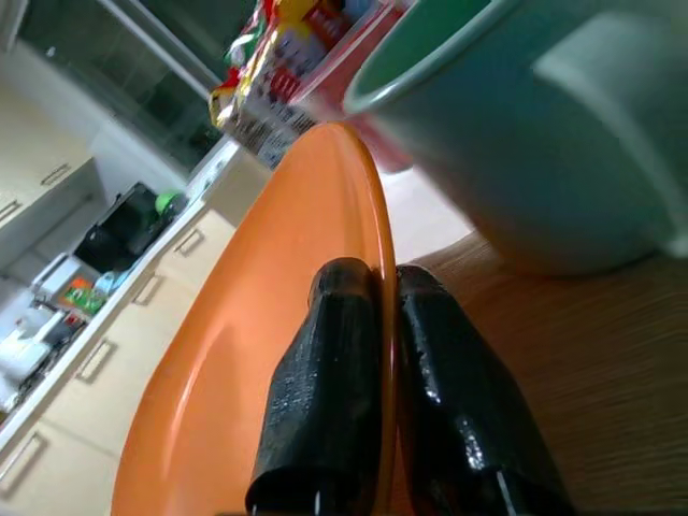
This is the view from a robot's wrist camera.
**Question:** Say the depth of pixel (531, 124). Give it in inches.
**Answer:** 3.6 inches

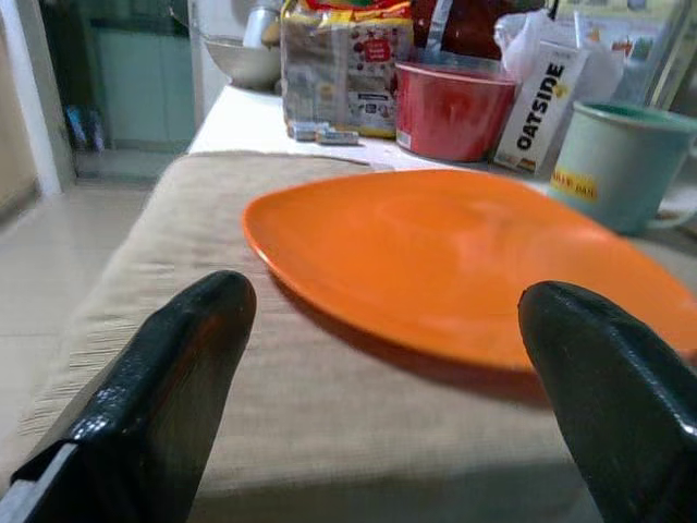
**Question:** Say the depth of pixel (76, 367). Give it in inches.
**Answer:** 6.0 inches

